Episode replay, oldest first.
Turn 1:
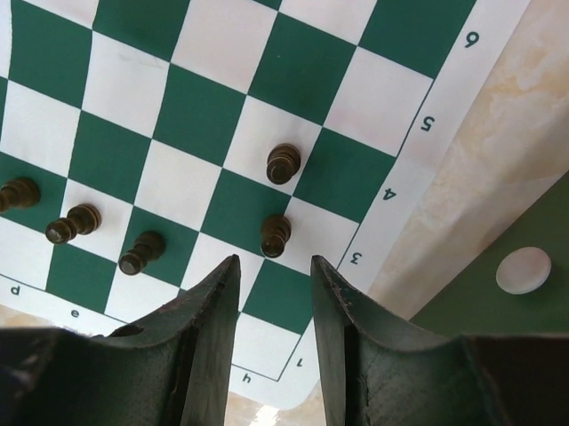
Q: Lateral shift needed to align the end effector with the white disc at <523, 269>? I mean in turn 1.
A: 3.9 inches to the right
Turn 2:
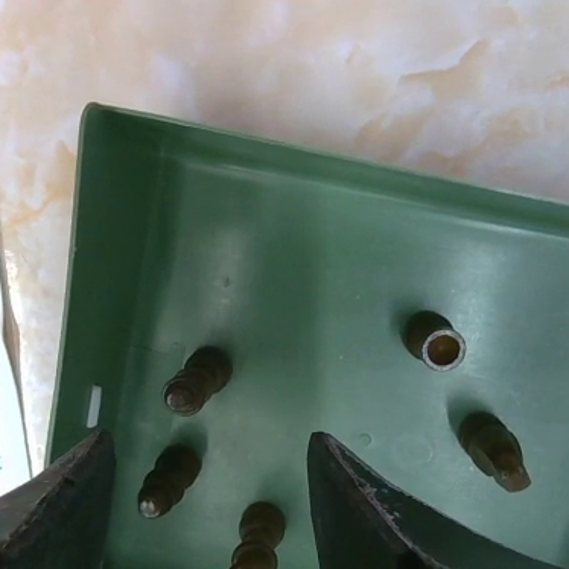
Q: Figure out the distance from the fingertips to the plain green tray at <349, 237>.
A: 3.9 inches
